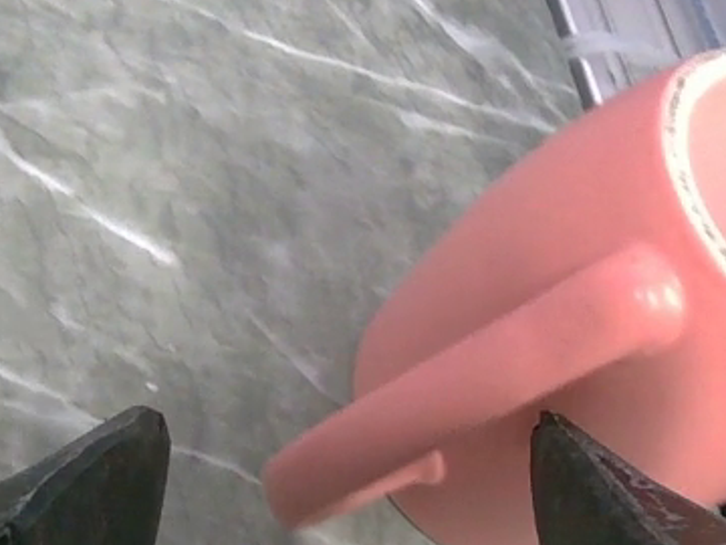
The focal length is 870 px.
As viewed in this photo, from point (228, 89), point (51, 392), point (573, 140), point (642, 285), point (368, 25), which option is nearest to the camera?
point (642, 285)

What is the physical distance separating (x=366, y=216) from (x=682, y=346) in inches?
4.69

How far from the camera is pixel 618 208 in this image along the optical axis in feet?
0.440

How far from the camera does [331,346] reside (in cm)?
21.3

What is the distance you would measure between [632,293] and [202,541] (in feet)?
0.344

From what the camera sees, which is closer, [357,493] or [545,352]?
[545,352]

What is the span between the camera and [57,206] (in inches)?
8.07

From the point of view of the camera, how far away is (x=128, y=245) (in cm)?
20.7

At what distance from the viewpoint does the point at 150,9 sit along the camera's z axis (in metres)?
0.243

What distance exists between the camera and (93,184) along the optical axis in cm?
21.1

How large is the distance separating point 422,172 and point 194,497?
114 millimetres

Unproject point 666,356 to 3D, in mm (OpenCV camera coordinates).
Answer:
(46, 13, 131)

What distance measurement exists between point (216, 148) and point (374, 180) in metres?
0.044

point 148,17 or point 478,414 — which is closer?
point 478,414

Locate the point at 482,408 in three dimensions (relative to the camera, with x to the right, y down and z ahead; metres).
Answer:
(0.019, 0.021, 0.135)

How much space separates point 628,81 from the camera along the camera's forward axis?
0.979 feet

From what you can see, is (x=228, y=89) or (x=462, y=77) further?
(x=462, y=77)

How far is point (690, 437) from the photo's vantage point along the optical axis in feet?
0.453

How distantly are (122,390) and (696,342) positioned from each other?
4.73 inches

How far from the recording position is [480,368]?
0.442 ft

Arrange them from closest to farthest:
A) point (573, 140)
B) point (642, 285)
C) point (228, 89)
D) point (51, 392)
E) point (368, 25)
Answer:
point (642, 285)
point (573, 140)
point (51, 392)
point (228, 89)
point (368, 25)

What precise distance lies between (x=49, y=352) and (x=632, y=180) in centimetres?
12.5

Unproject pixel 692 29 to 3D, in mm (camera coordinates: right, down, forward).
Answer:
(124, -91, 328)
